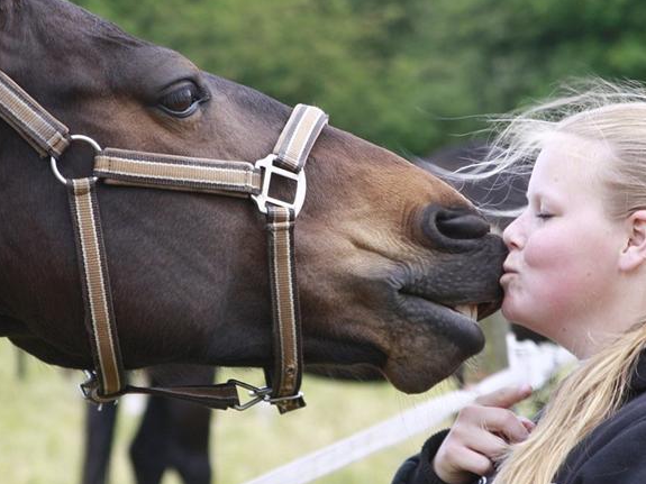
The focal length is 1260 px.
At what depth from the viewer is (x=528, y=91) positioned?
2631cm

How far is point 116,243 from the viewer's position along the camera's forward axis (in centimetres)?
200

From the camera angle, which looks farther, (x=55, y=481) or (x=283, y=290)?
(x=55, y=481)

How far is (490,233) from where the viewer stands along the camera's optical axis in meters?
2.12

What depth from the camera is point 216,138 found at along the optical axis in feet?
6.83

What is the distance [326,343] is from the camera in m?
2.11

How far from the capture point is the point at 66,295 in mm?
1994

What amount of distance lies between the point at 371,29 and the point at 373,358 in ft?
82.1

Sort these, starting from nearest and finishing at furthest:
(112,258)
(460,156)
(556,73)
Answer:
(112,258)
(460,156)
(556,73)

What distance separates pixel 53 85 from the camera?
200 centimetres

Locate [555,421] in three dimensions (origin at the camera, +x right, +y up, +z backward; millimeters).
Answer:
(319, -247, -1752)

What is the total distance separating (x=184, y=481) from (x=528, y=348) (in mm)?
2155

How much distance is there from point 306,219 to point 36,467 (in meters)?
5.81

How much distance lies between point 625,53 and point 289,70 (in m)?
7.51

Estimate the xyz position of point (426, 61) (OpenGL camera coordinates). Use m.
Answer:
(2.21, 3.87, -26.97)

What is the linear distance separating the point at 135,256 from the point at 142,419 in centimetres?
401

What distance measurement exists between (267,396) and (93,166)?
491 mm

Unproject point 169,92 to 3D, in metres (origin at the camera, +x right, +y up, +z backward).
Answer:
(-0.25, 0.24, -2.04)

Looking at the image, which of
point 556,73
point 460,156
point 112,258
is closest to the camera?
point 112,258

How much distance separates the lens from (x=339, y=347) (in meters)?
2.11

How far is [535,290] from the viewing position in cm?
186

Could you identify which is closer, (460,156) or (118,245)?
(118,245)
